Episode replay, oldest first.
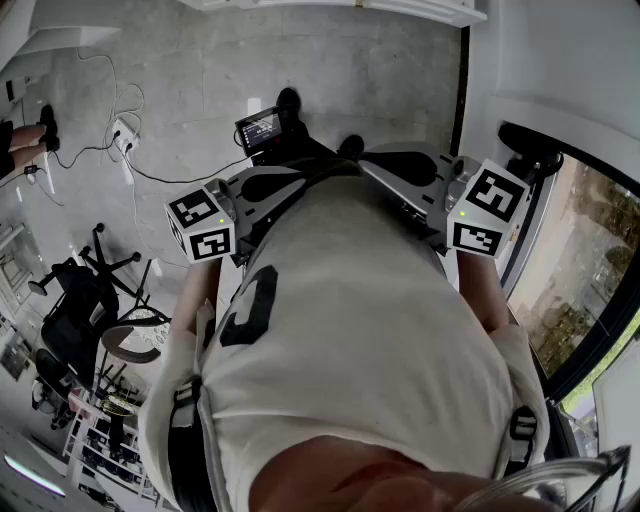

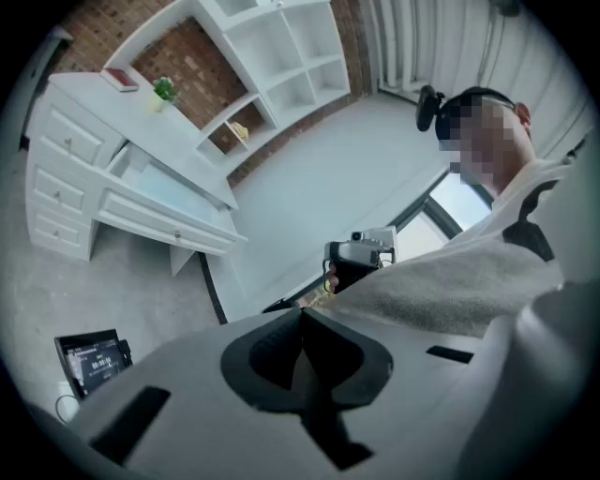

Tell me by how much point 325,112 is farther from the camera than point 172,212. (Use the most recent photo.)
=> 32.0 inches
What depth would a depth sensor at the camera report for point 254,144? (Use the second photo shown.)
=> 33.5 inches
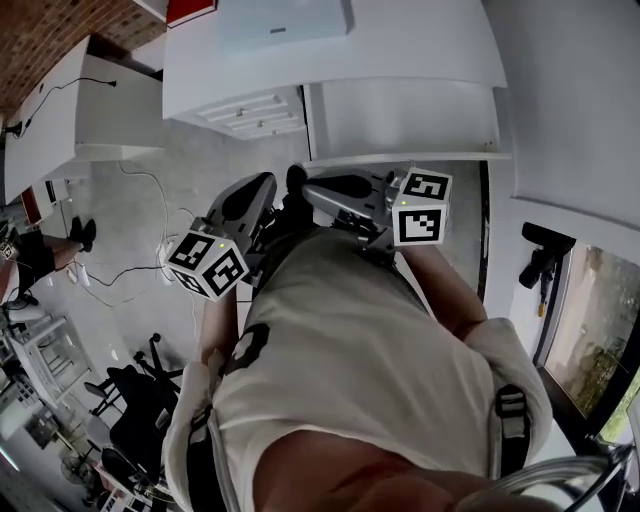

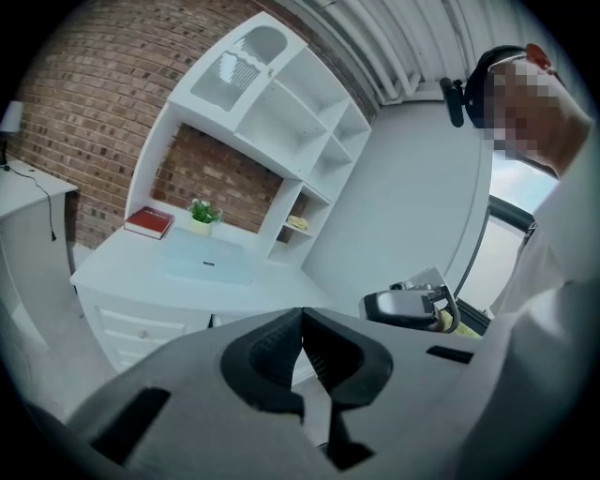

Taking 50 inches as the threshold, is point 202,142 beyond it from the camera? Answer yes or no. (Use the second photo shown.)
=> No
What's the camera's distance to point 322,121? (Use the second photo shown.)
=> 47.0 inches
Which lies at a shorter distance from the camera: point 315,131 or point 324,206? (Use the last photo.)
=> Point 315,131
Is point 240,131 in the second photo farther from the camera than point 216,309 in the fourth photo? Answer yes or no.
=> Yes
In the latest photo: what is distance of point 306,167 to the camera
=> 28.9 inches
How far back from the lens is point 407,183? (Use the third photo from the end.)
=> 30.8 inches
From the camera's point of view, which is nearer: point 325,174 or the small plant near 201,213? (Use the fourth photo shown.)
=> The small plant near 201,213
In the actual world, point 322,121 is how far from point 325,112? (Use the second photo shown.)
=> 4.3 inches
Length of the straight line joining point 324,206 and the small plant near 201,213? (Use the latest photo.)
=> 29.6 inches
